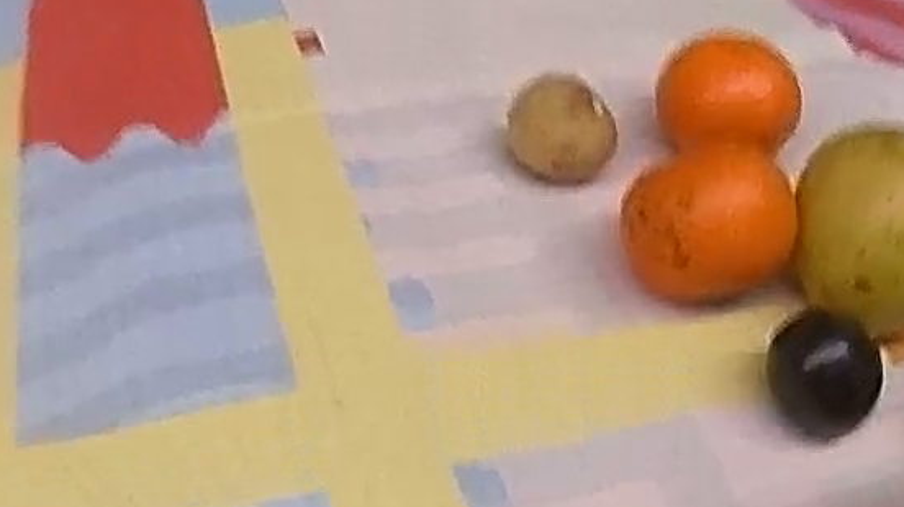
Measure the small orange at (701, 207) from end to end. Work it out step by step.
Real span: about 3.4 cm
Endpoints: (677, 156), (743, 293)
Span in the image = sqrt((743 - 677)^2 + (293 - 156)^2) = 152 px
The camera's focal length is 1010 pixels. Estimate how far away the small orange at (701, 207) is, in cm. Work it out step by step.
Distance from the camera = focal length * real span / span in the image = 1010 * 3.4 / 152 = 22.6 cm
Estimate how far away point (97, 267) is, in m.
0.230
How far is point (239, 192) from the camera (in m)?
0.249
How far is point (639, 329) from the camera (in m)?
0.226
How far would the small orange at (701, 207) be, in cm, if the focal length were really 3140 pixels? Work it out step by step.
Distance from the camera = focal length * real span / span in the image = 3140 * 3.4 / 152 = 70.2 cm
